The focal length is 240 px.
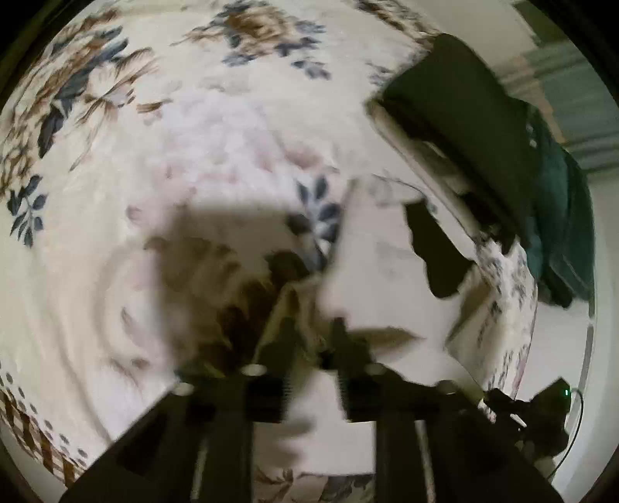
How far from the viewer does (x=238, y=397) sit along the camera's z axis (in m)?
0.060

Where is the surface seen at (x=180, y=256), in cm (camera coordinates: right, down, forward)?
(-9.0, -0.4, 14.8)

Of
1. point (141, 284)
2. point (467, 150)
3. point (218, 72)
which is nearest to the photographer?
point (141, 284)

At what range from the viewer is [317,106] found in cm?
20.7

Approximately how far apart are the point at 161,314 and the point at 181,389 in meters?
0.097

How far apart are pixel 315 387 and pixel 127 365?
148mm

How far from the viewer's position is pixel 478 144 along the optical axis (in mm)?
195

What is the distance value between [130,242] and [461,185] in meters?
0.361

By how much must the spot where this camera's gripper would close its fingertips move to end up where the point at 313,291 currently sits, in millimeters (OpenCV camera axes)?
(3, -11, 57)

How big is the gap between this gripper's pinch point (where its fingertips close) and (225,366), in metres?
0.079

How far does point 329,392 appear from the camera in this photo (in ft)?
0.597

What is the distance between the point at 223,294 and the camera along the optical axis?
0.161 metres

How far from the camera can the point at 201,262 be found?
0.155 meters

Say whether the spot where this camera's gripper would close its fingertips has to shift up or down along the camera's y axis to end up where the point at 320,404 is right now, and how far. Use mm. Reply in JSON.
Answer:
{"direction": "down", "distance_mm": 86}

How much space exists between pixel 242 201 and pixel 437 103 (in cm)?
22.6

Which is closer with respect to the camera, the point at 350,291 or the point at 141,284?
the point at 141,284

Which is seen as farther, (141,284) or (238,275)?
(238,275)

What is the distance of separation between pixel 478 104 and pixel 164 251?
0.337 meters

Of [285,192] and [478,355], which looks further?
[478,355]

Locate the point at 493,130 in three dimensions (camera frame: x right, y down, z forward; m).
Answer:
(0.216, -0.155, 0.183)

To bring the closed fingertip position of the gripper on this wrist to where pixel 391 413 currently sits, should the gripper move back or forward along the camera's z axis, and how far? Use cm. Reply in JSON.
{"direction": "back", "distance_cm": 7.6}

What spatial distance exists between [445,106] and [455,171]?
0.089 metres

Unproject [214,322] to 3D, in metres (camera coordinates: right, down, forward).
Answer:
(-0.068, 0.043, 0.156)

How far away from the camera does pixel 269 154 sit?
0.594ft

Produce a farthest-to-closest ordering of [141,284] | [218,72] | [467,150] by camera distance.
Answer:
[467,150]
[218,72]
[141,284]

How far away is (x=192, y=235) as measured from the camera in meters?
0.153

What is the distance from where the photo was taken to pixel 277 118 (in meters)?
0.186
